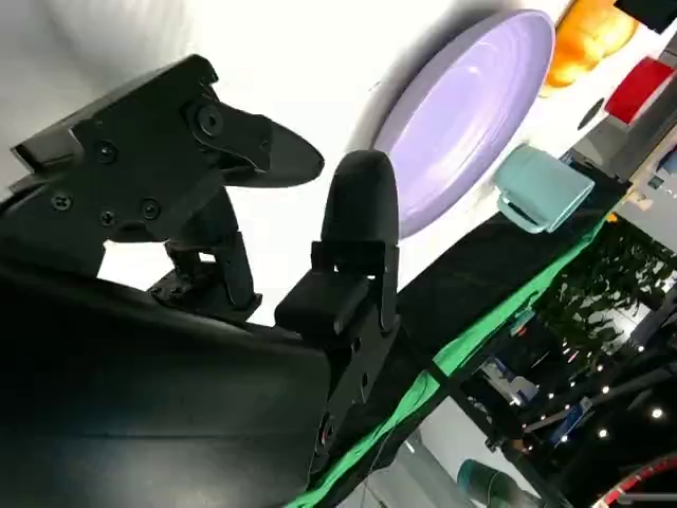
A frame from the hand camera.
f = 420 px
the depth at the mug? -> 485 mm
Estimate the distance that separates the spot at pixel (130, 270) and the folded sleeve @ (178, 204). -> I can't see the folded sleeve here.
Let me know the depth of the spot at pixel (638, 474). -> 3799 mm
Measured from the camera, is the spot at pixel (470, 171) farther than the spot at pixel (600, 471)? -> nope
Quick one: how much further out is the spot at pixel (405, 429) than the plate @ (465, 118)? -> 750 mm
